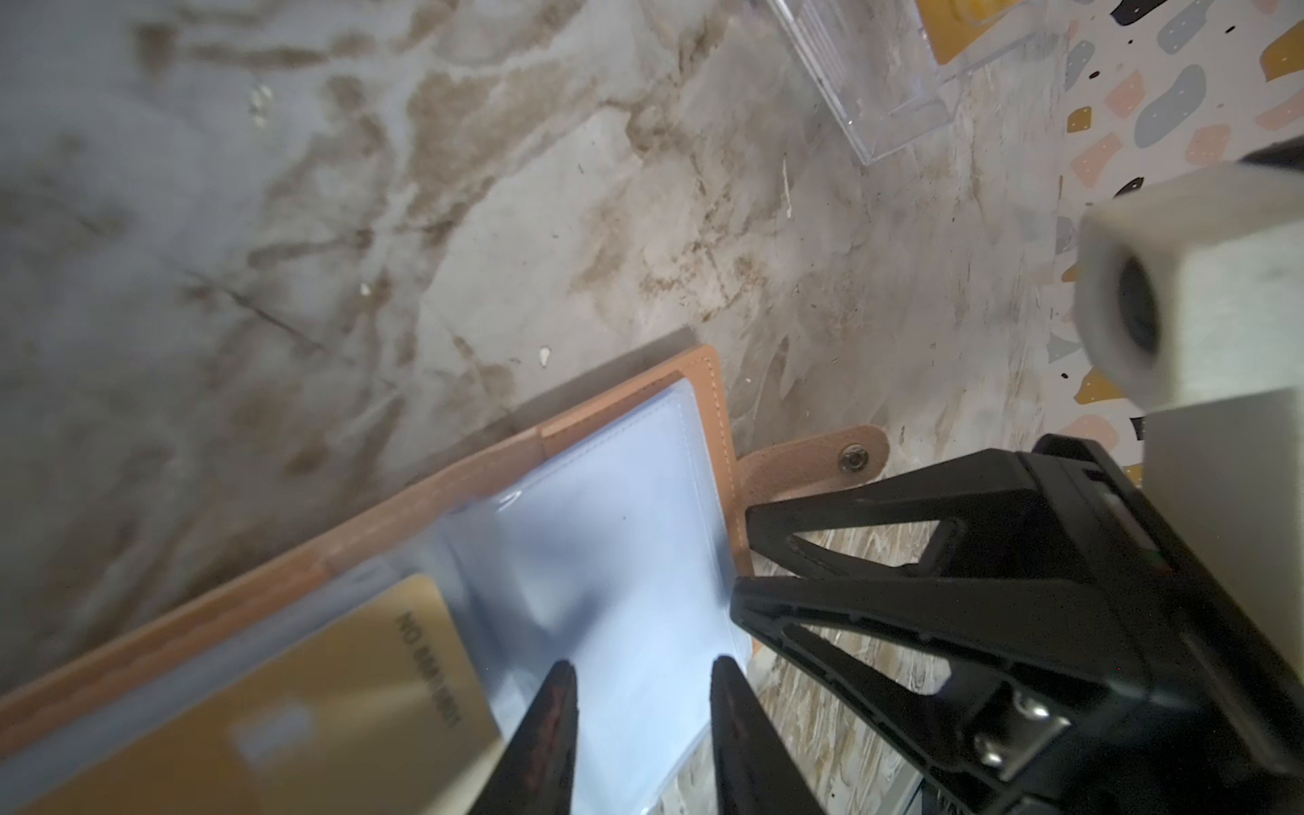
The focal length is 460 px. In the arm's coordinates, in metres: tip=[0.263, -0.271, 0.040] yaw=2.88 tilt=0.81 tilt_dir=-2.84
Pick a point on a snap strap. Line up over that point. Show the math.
Snap strap: pixel (847, 458)
Where the gripper would land: (594, 648)
Gap right in the image ≈ 0.090 m
Gap up in the image ≈ 0.035 m
Image right, in the arm's axes = (cos(yaw), sin(yaw)) = (cos(2.88), sin(2.88)) = (-0.966, 0.259)
Image up, in the arm's axes = (-sin(yaw), cos(yaw)) = (-0.259, -0.966)
Move = gap right × image right + gap up × image up = 0.090 × (-0.966, 0.259) + 0.035 × (-0.259, -0.966) = (-0.096, -0.010) m
Target = tip + move = (0.263, -0.271) + (-0.096, -0.010) = (0.167, -0.281) m
Length of the move = √((-0.096)² + (-0.010)²) = 0.097 m
Lined up before the move (within 0.02 m)? 0.097 ≥ 0.02, so no
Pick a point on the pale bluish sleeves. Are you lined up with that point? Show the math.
Pale bluish sleeves: pixel (621, 536)
Where the gripper would land: (594, 648)
Gap right in the image ≈ 0.008 m
Gap up in the image ≈ 0.024 m
Image right, in the arm's axes = (cos(yaw), sin(yaw)) = (cos(2.88), sin(2.88)) = (-0.966, 0.259)
Image up, in the arm's axes = (-sin(yaw), cos(yaw)) = (-0.259, -0.966)
Move = gap right × image right + gap up × image up = 0.008 × (-0.966, 0.259) + 0.024 × (-0.259, -0.966) = (-0.014, -0.021) m
Target = tip + move = (0.263, -0.271) + (-0.014, -0.021) = (0.249, -0.292) m
Length of the move = √((-0.014)² + (-0.021)²) = 0.025 m
Lined up (within 0.02 m)? 0.025 ≥ 0.02, so no
